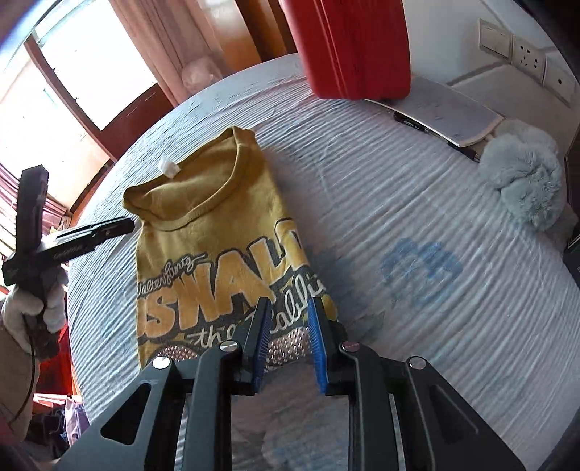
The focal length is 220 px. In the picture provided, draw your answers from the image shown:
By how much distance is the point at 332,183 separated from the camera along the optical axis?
222mm

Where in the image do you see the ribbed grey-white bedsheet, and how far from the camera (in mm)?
[398,202], 191 mm

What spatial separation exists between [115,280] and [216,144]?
0.250m

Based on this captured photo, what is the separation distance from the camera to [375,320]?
5.98 inches

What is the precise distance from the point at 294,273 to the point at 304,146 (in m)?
0.178

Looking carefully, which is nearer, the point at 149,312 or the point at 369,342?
the point at 369,342

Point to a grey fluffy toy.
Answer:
(525, 180)

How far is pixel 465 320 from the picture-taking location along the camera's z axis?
0.127 meters

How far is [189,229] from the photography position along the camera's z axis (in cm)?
21.4

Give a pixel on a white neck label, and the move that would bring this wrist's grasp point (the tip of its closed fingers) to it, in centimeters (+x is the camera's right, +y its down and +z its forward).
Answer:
(169, 167), offset (-16.0, -14.0, 12.6)

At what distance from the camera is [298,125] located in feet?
0.953

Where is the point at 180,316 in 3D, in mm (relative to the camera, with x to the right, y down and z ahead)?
(-97, 65, 178)

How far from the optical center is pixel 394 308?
0.151 metres

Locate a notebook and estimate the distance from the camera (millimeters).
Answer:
(446, 108), 221 millimeters

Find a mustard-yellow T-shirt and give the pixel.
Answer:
[214,232]

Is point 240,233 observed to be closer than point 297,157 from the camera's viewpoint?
Yes

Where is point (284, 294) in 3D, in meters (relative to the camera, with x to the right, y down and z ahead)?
(-0.003, 0.036, 0.160)

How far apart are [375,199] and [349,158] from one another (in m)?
0.064

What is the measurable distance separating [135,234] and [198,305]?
20.4cm

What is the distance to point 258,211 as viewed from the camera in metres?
0.206

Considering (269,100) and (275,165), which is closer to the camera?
(275,165)

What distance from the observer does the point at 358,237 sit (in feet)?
0.614
